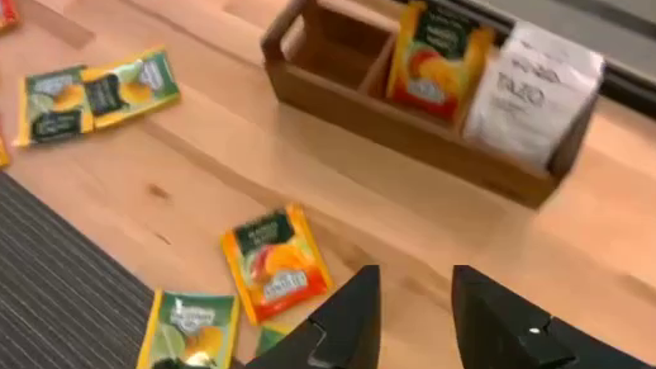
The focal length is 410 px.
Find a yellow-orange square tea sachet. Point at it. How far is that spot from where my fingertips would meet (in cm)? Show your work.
Where the fingertips would meet: at (424, 285), depth ~ 10.9 cm
Yellow-orange square tea sachet: at (129, 86), depth ~ 36.9 cm
Forward = object depth - fingertip depth = 36.9 - 10.9 = 26.0 cm
Right of the fingertips ~ -24.1 cm
Down from the fingertips ~ -13.4 cm
Distance = sqrt(forward**2 + right**2 + down**2) = sqrt(26.0**2 + (-24.1)**2 + (-13.4)**2) = 37.9 cm
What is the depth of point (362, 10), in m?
0.399
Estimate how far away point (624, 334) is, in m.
0.293
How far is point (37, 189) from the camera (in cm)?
33.7
